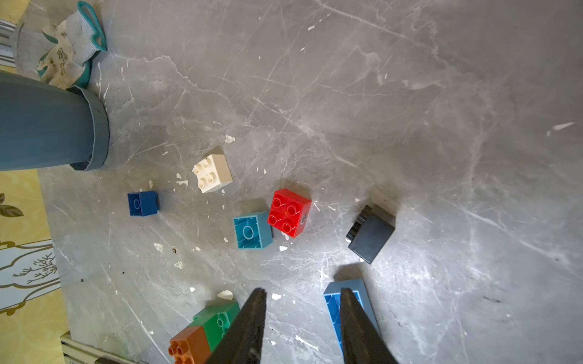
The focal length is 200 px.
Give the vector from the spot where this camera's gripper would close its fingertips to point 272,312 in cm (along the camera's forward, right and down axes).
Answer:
(13.6, -3.0, 8.6)

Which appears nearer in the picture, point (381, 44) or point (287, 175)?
point (381, 44)

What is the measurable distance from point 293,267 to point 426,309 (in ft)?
0.388

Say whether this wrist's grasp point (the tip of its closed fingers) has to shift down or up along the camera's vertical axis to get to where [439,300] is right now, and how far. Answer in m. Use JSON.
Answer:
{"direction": "down", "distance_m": 0.036}

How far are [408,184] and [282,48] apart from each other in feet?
0.547

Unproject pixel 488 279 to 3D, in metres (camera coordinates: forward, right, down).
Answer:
(0.147, 0.137, 0.065)

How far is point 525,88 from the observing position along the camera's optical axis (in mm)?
133

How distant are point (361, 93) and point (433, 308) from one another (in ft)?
0.568

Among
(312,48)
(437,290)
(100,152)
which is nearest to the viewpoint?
(437,290)

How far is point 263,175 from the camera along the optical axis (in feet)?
0.729

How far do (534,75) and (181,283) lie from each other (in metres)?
0.411

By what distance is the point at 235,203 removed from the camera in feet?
0.795

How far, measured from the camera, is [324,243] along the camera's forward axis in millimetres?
198

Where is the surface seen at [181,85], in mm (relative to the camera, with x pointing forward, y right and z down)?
(265, -151, -117)

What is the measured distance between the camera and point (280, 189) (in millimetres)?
214

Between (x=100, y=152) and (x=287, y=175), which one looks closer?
(x=287, y=175)

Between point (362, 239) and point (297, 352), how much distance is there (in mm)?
158

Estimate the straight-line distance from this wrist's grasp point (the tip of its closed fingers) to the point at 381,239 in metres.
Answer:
0.077

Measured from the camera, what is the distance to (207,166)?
0.223m

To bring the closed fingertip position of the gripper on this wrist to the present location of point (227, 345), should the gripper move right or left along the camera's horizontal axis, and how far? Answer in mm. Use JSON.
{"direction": "left", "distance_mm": 22}

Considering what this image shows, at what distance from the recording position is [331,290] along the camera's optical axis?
0.177 meters

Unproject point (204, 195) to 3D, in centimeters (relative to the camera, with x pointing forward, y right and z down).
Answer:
(26.2, -11.9, 1.4)

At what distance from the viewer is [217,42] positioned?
0.774ft

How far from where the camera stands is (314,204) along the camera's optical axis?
0.653ft

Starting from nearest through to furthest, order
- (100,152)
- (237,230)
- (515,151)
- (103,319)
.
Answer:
(515,151), (237,230), (100,152), (103,319)

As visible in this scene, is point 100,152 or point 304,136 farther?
point 100,152

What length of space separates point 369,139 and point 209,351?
0.856 ft
